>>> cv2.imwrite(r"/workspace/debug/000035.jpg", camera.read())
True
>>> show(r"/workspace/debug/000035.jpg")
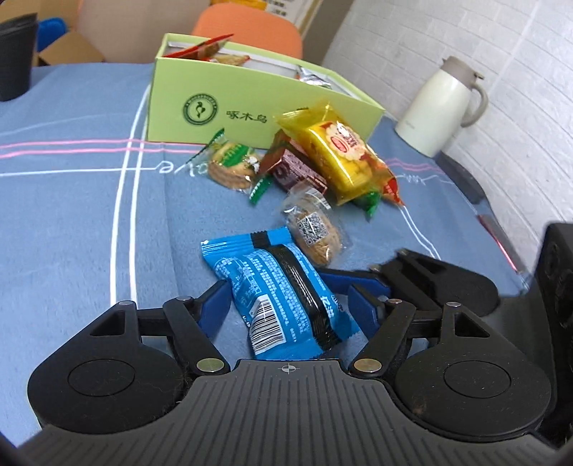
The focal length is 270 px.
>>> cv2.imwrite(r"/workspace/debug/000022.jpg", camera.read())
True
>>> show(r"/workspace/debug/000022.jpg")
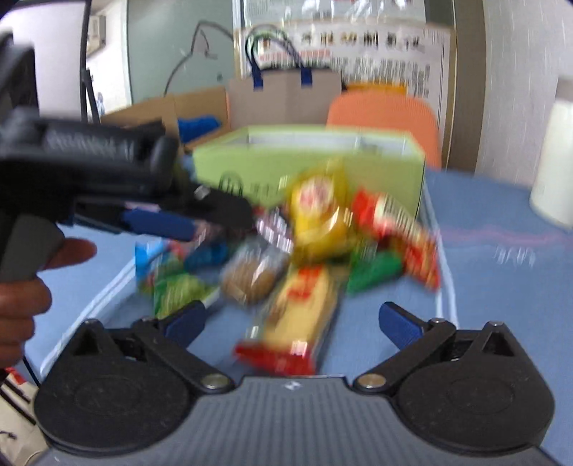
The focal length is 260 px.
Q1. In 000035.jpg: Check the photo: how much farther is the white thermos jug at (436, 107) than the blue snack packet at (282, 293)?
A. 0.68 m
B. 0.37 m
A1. B. 0.37 m

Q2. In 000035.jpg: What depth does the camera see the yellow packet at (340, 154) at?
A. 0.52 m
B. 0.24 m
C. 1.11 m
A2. B. 0.24 m

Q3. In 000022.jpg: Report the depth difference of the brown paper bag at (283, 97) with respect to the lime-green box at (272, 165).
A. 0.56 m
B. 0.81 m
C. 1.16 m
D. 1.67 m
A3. A. 0.56 m

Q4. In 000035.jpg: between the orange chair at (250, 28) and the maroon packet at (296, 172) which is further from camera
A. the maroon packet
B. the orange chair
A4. B. the orange chair

